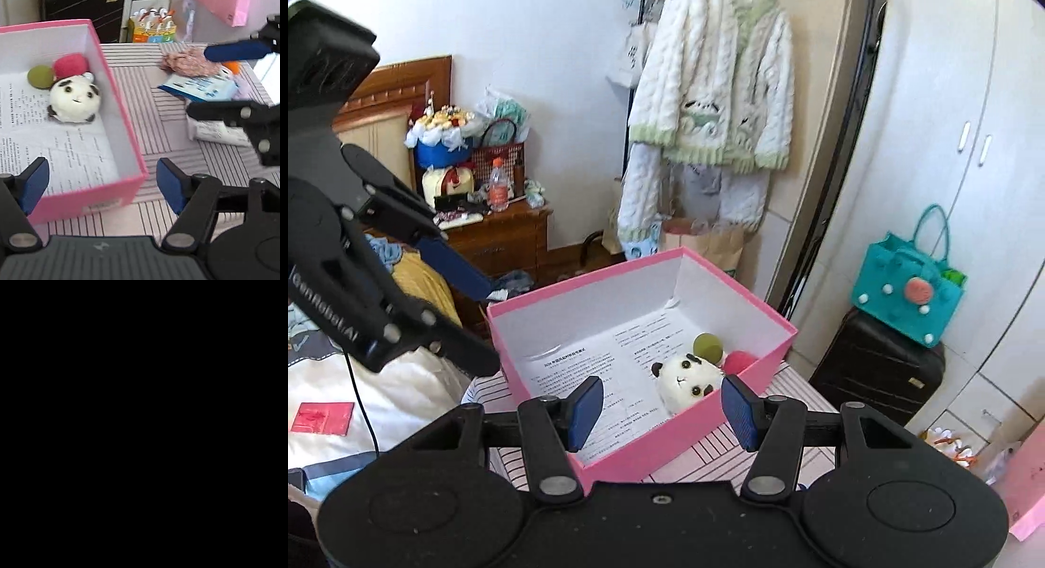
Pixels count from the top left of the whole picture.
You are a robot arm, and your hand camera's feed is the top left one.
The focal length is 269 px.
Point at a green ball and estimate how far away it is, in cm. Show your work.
Location: (40, 77)
Edges: (27, 80), (54, 74)
Span in pixels = √((54 − 27)² + (80 − 74)²) = 28 px
Real span ≈ 4.8 cm
Distance = focal length × real span / span in pixels = 269 × 4.8 / 28 = 46.1 cm
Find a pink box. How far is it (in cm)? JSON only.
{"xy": [127, 131], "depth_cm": 31.1}
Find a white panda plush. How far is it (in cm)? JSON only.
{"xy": [73, 102], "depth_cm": 37.2}
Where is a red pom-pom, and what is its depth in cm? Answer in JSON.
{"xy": [70, 64], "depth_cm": 46.0}
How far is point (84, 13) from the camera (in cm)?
104.8
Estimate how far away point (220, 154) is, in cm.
41.1
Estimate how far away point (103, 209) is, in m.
0.321
